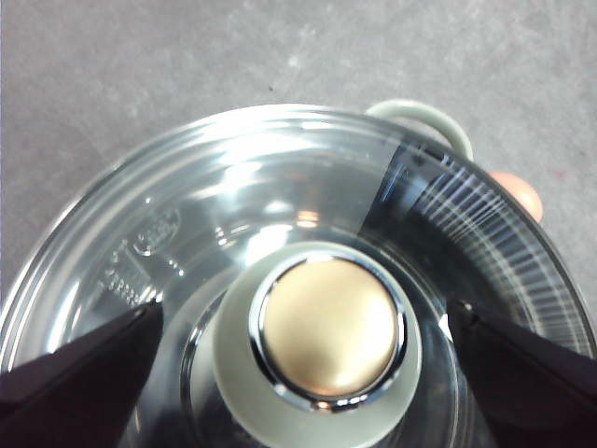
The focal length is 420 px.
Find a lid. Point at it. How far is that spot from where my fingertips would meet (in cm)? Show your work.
Where the fingertips would meet: pixel (305, 310), depth ≈ 13.3 cm
Lid: pixel (210, 205), depth ≈ 21.9 cm
Forward = object depth - fingertip depth = 21.9 - 13.3 = 8.6 cm
Right of the fingertips ≈ -4.9 cm
Down from the fingertips ≈ -3.7 cm
Distance = √(forward² + right² + down²) = √(8.6² + (-4.9)² + (-3.7)²) = 10.6 cm
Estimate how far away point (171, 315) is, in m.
0.235
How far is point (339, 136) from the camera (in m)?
0.224
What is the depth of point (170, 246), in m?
0.213
